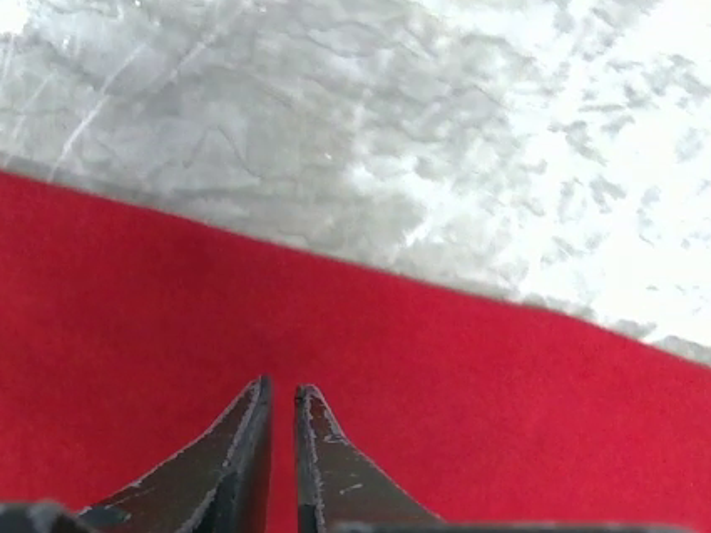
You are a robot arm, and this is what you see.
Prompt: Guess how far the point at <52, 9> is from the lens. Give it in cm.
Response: About 14.4 cm from the camera.

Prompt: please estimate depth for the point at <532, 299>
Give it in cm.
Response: I'd estimate 22.0 cm.

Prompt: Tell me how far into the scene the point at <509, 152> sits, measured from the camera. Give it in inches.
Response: 7.9 in or so.

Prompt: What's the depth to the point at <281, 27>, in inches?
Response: That's 6.5 in.

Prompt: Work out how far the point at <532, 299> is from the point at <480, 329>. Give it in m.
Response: It's about 0.024 m.

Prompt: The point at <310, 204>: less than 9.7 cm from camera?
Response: no

